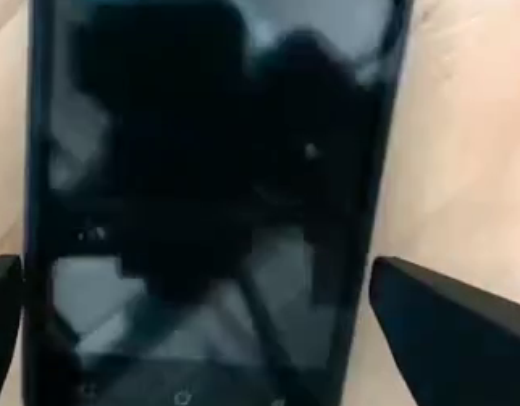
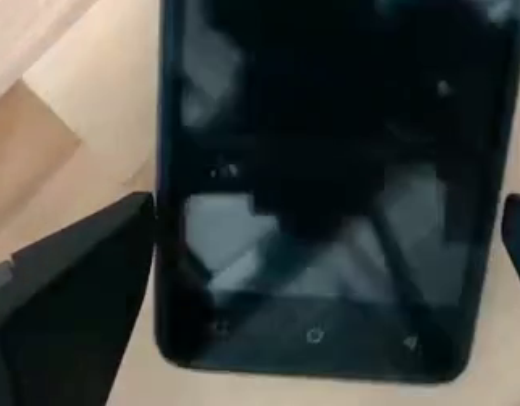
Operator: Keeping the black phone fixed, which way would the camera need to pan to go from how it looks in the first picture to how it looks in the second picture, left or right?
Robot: left
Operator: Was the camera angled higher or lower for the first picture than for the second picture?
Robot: higher
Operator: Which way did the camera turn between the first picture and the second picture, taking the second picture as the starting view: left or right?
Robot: right
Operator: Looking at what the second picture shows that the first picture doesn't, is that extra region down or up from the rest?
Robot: down
